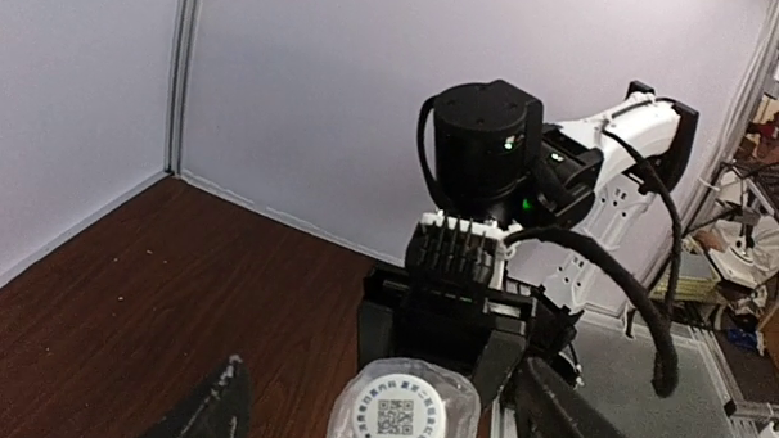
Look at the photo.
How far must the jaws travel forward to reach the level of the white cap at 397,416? 0.006 m more.
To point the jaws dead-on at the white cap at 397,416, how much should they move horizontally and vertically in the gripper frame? It's 0.004 m right and 0.025 m down in the gripper's frame.
